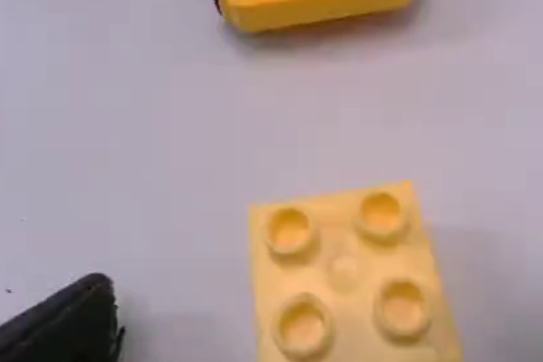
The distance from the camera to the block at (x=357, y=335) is eight centimetres.
